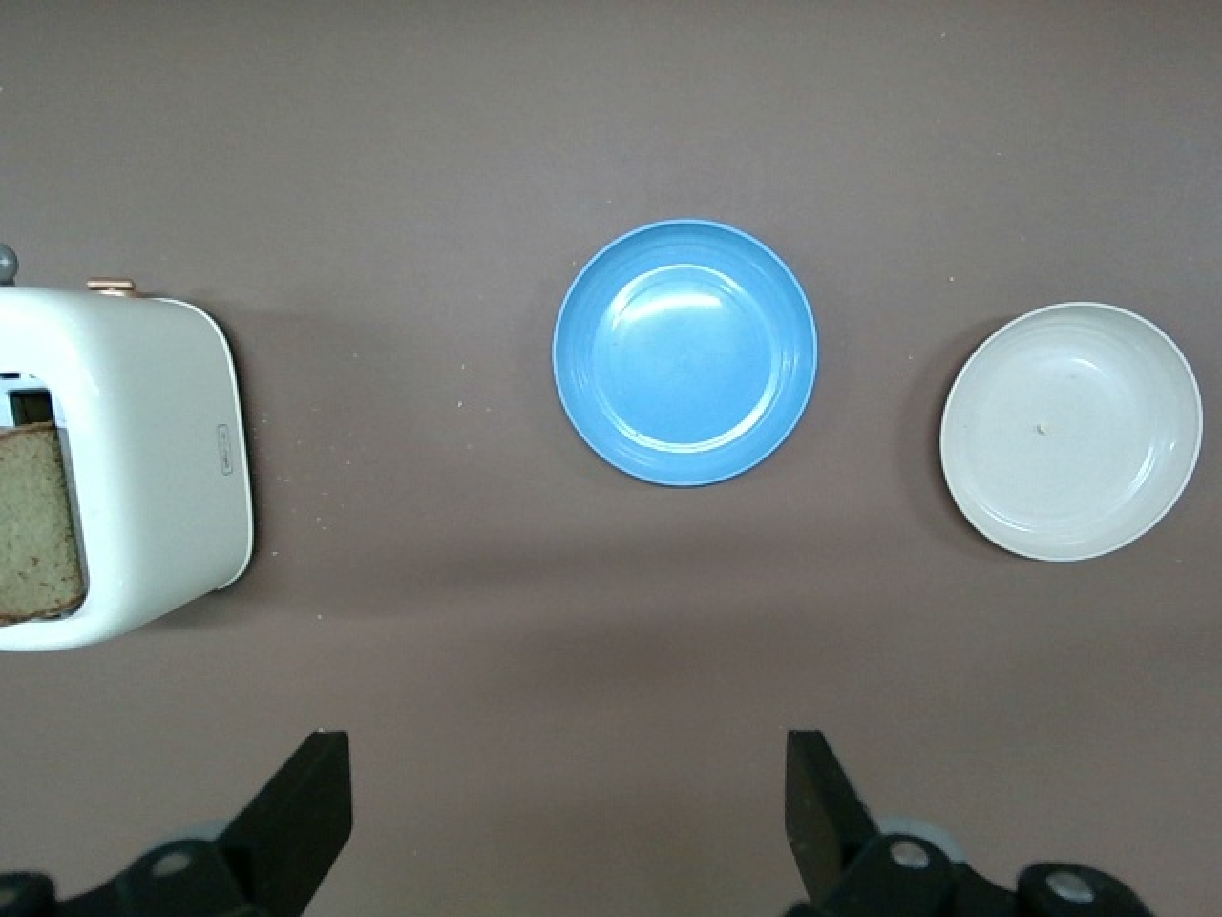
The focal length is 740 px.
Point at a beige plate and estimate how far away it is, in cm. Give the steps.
Pixel: (1070, 430)
Opposite edges: (1070, 302), (1070, 560)
Span in the image = 560 - 302 = 258 px
Real span ≈ 19.7 cm
Depth = focal length × real span / span in the image = 740 × 19.7 / 258 = 56.5 cm
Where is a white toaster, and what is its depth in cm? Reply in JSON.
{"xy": [134, 467], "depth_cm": 45.5}
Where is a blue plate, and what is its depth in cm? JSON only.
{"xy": [684, 354], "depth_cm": 56.9}
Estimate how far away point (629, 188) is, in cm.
56.2
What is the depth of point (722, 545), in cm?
59.6
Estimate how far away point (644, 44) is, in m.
0.55
